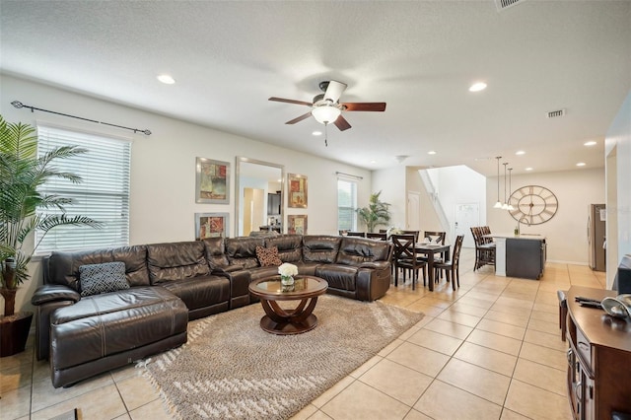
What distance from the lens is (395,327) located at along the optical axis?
10.3ft

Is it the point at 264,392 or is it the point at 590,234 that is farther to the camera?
the point at 590,234

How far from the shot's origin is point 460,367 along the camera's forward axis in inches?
93.3

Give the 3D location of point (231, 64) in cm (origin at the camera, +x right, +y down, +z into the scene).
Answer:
(-83, -143, 262)

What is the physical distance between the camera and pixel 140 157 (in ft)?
12.7

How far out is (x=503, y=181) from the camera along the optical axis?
8961 millimetres

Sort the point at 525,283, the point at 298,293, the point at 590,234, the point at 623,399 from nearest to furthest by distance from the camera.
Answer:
the point at 623,399
the point at 298,293
the point at 525,283
the point at 590,234

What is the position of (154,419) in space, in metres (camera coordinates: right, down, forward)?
(-1.06, 1.38, 1.75)

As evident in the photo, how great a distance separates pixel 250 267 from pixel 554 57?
177 inches

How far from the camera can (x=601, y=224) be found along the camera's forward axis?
666 cm

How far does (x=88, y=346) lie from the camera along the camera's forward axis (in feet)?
6.83

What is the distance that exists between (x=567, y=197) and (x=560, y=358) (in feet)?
25.5

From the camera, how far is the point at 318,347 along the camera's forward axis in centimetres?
266

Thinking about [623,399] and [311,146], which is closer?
[623,399]

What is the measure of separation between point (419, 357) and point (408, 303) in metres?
1.60

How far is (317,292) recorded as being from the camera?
3.00 meters

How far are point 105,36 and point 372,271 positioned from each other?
3959 millimetres

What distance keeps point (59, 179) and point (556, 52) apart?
5414 mm

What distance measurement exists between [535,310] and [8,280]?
6.29 m

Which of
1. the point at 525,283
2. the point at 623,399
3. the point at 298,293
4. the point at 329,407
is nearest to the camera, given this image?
the point at 623,399

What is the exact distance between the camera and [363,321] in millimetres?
3305

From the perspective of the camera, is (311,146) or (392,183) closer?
(311,146)

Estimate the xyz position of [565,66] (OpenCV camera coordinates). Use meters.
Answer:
(2.41, -1.38, 2.57)
